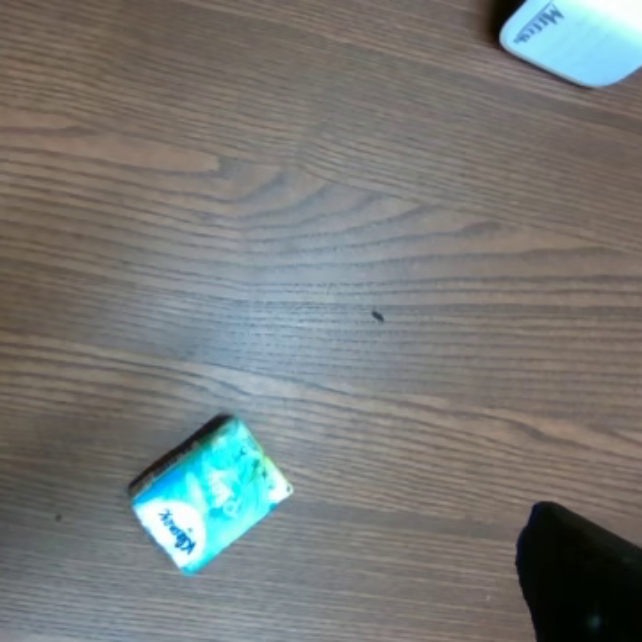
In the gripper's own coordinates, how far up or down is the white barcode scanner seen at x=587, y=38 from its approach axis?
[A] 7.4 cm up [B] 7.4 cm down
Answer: [A] 7.4 cm up
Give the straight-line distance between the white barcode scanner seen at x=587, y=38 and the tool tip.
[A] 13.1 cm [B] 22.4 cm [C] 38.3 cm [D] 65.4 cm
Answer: [C] 38.3 cm
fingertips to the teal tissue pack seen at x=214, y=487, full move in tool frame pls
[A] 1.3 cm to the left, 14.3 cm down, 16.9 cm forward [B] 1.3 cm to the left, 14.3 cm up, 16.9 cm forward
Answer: [A] 1.3 cm to the left, 14.3 cm down, 16.9 cm forward
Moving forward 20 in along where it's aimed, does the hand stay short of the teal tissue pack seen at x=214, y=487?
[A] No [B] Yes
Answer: [A] No
